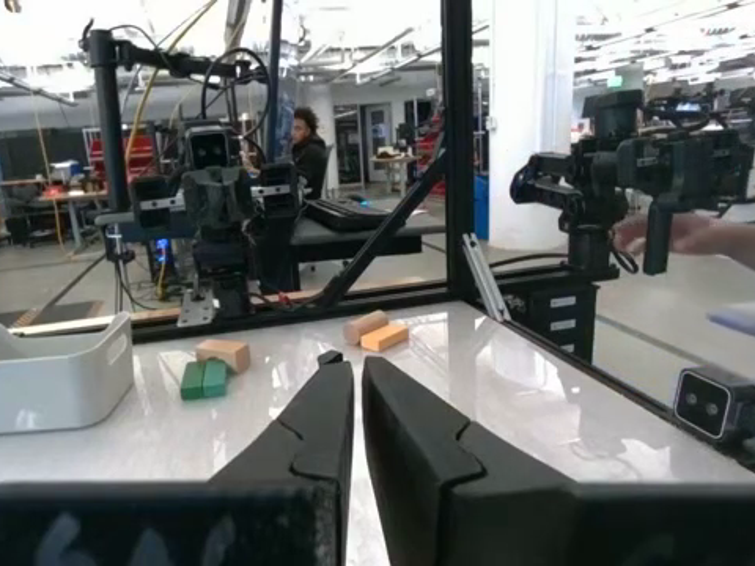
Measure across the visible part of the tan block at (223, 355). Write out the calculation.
Real span ~ 5.6 cm
Endpoints: (196, 352), (249, 358)
Span in pixels = sqrt((249 - 196)**2 + (358 - 352)**2) = 53 px
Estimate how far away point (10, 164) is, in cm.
370.1
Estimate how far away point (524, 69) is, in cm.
282.7
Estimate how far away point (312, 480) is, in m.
0.06
